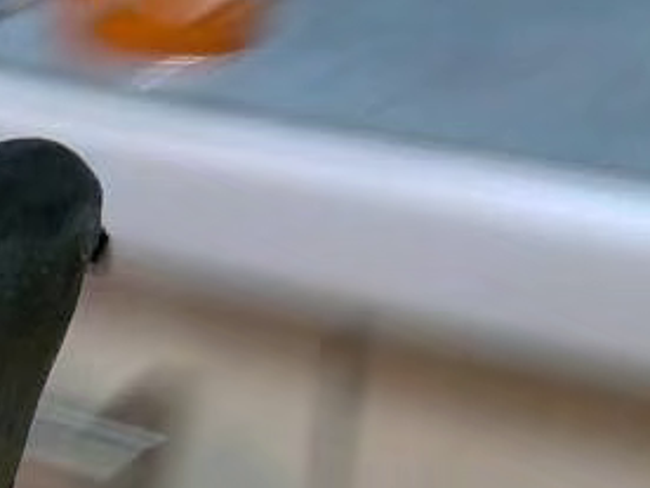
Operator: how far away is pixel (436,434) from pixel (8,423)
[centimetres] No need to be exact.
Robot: ~19 centimetres
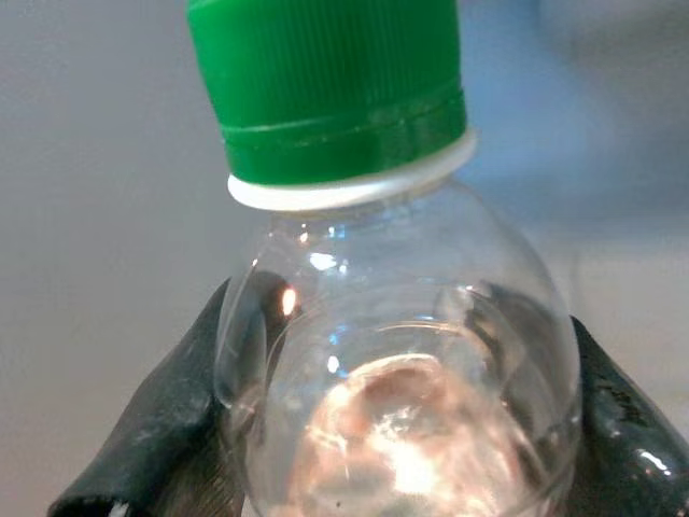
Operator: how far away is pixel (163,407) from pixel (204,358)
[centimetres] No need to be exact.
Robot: ~1 centimetre
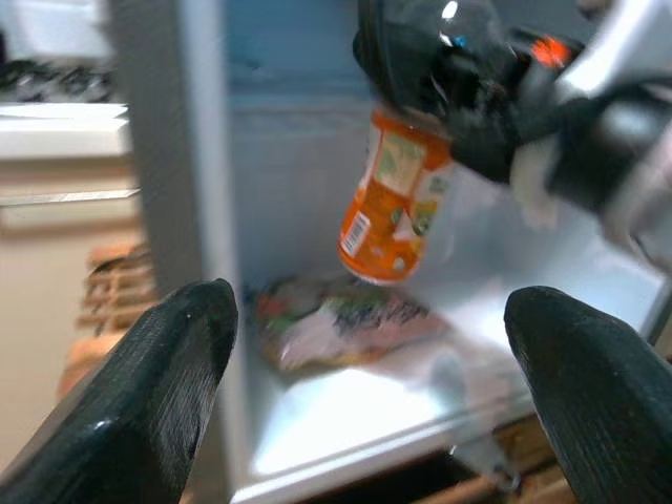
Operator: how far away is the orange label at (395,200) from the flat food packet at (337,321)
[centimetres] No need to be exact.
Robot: ~13 centimetres
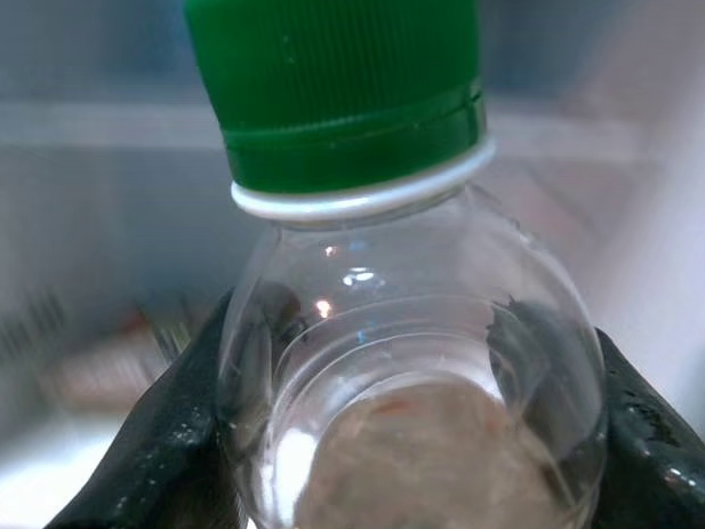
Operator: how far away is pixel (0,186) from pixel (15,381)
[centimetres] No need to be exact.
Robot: ~12 centimetres
